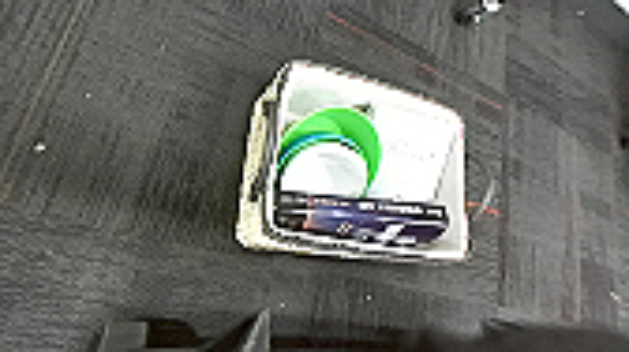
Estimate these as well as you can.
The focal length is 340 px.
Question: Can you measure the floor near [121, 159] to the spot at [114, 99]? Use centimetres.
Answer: 10.1 cm

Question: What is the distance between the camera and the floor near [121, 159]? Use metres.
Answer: 0.538 m

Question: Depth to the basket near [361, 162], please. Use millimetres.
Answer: 547 mm

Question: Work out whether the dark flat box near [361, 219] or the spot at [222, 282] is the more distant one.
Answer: The spot at [222, 282]

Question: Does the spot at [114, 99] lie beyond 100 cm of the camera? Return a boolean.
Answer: False

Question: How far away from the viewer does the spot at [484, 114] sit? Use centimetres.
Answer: 97.6 cm

